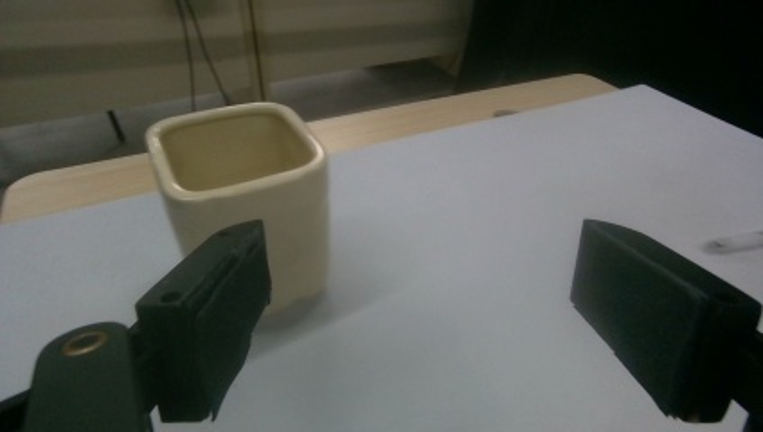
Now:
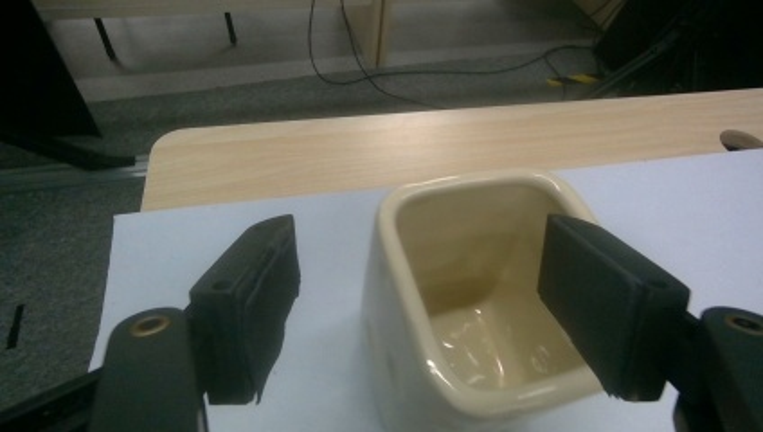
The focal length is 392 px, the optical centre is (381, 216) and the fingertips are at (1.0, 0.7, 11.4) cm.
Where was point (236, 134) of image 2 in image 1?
[90, 169]
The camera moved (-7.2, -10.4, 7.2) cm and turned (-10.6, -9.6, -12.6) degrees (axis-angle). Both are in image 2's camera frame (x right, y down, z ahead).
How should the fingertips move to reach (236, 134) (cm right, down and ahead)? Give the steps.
Match in image 1: (90, 169)
Lens distortion: small
Corrected for the turn = (90, 169) rotated by (10.6, 9.6, 12.6) degrees = (193, 48)
Parallax in y = 48 - 134 = -86 px
Pixels from centre = 48 - 216 = -168 px
Depth = (focal length × move down - pixels from centre × move ahead) / parallax = (392 × (-10.4) - (-168) × 7.2) / (-86) = (-4076.8 - (-1209.6)) / (-86) = -2867.2 / (-86) = 33.3 cm
Right of the camera = (x - centre x) × depth / focal length = (236 - 381) × 33.3 / 392 = -12.3 cm
Down from the camera = (y - centre y) × depth / focal length = (134 - 216) × 33.3 / 392 = -7.0 cm
From the fingertips = (right, down, depth) - fingertips = (-12.3, -7.0, 33.3) - (1.0, 0.7, 11.4) = (-13.3, -7.7, 21.9) cm
If I closed now, would that point be between the fingertips? no
